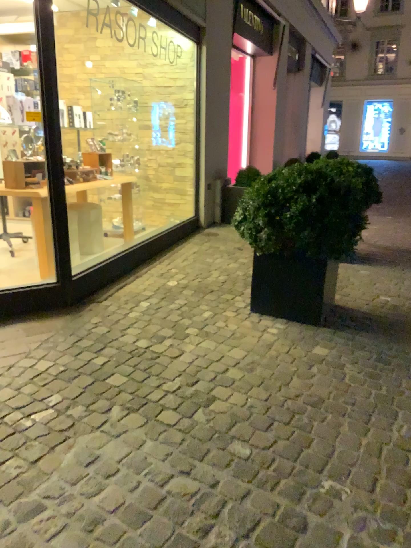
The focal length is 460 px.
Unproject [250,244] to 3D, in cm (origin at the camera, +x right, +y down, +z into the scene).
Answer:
(30, -16, 304)

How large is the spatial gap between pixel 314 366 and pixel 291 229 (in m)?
0.81

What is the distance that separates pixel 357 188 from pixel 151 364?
5.55 ft

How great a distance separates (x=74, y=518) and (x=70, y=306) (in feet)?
6.21

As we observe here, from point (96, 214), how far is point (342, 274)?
2.49 metres

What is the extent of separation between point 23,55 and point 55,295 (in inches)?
106

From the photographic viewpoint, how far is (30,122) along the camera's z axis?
410cm

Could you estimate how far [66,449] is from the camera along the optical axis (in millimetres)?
1781

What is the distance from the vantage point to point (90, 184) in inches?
170

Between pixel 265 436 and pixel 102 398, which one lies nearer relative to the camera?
pixel 265 436

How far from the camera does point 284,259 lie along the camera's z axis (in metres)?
2.99

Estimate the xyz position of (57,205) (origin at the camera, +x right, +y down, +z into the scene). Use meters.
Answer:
(-0.97, -0.41, 3.01)

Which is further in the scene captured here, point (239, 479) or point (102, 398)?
point (102, 398)

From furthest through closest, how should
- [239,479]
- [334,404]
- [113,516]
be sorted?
[334,404] > [239,479] > [113,516]

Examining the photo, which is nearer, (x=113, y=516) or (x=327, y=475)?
(x=113, y=516)

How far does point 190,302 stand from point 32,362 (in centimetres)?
125

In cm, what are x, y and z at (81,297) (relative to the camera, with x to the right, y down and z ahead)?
(-90, 22, 335)

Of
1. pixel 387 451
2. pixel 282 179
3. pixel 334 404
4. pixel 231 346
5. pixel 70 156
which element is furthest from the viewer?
pixel 70 156

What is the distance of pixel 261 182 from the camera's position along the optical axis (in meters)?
3.05

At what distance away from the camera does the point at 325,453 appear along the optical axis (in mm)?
1834

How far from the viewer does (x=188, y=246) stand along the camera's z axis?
16.3ft

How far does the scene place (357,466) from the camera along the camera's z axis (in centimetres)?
177

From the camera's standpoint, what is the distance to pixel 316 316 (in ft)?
9.78
